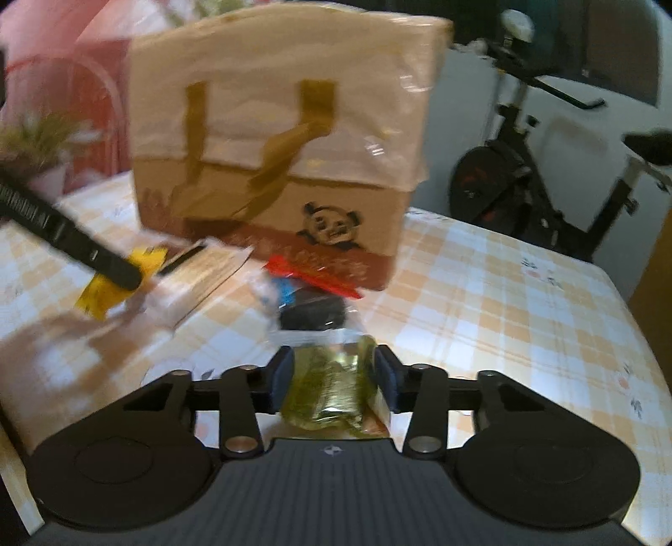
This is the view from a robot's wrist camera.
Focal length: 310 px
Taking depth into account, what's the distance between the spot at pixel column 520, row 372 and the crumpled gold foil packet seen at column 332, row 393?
Best guess: 142 millimetres.
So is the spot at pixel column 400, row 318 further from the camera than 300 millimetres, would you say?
No.
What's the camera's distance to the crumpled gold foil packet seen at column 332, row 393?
Roughly 133 millimetres.
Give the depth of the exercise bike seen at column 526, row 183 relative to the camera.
1009 millimetres, roughly.
